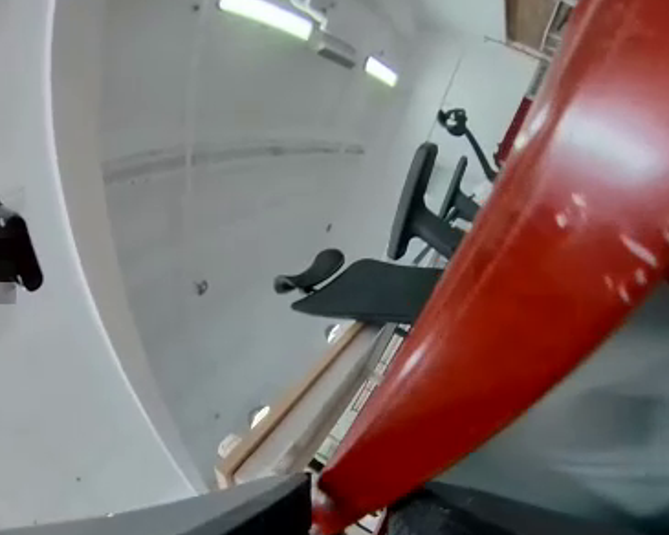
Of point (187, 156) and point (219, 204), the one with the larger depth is point (219, 204).
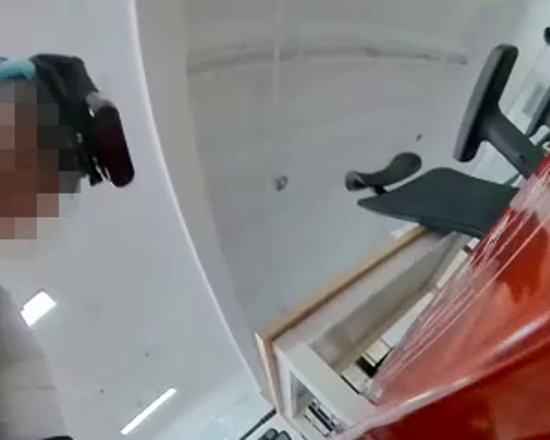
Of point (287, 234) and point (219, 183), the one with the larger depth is point (287, 234).
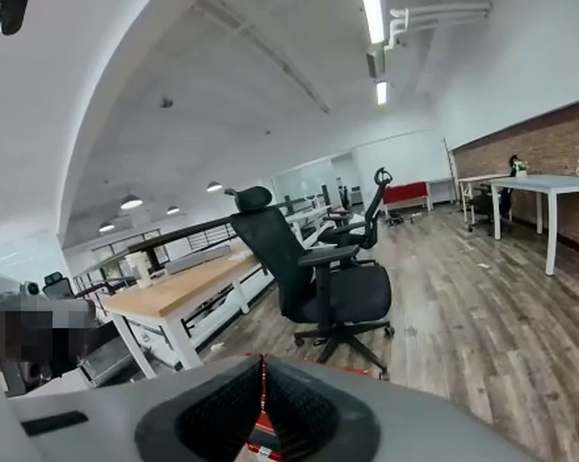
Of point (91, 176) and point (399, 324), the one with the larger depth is point (91, 176).
